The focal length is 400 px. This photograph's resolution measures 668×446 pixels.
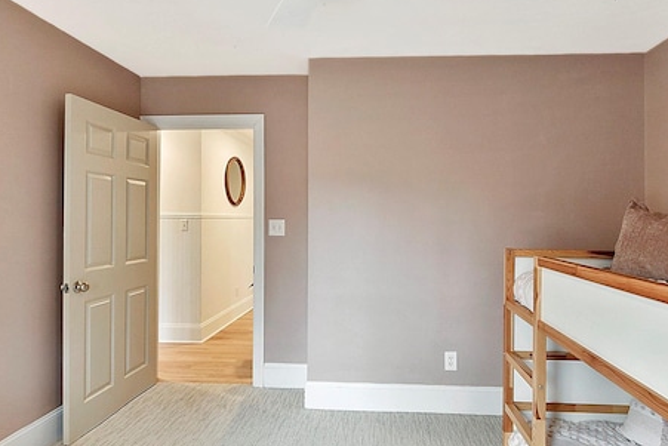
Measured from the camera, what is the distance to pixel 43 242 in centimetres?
231

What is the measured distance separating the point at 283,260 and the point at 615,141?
2.40 m

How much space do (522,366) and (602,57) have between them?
202cm

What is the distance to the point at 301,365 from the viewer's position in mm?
3007

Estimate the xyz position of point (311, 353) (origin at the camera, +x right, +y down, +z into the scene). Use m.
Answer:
(-0.14, 0.86, 2.65)

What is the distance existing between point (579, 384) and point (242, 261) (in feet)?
13.5

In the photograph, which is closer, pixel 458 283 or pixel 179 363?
pixel 458 283

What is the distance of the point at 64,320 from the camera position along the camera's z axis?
2.29 m

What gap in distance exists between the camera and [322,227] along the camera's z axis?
2640mm

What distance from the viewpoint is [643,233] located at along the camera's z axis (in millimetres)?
1602

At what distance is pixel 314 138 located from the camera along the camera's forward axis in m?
2.64

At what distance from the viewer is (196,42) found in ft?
8.12

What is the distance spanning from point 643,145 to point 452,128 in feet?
3.98

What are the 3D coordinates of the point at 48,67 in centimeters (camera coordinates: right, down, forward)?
(-156, -85, 231)

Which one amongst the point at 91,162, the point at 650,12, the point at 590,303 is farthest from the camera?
the point at 91,162

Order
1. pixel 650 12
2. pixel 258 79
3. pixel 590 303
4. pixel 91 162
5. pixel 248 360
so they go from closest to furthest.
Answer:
1. pixel 590 303
2. pixel 650 12
3. pixel 91 162
4. pixel 258 79
5. pixel 248 360

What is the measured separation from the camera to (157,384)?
10.2 ft

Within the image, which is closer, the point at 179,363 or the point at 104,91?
the point at 104,91

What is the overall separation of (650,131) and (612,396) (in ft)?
5.31

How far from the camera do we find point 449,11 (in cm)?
196

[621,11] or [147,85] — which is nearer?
[621,11]

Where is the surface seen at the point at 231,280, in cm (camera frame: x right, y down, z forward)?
(-122, 70, 492)

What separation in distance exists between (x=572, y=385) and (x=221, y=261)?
3.71 meters
